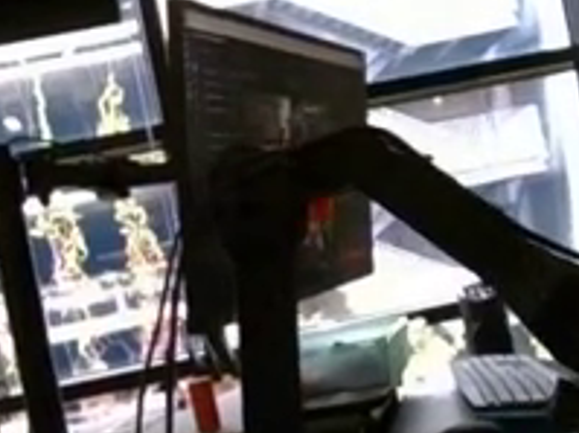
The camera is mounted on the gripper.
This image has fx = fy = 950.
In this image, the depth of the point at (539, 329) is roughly 0.61 m.
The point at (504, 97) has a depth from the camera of 3.58 m.
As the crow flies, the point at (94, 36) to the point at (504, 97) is 1.50 m.
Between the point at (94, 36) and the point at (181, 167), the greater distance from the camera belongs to the point at (94, 36).
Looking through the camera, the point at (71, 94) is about 3.36 m away.
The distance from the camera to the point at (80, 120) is 3.36 m.
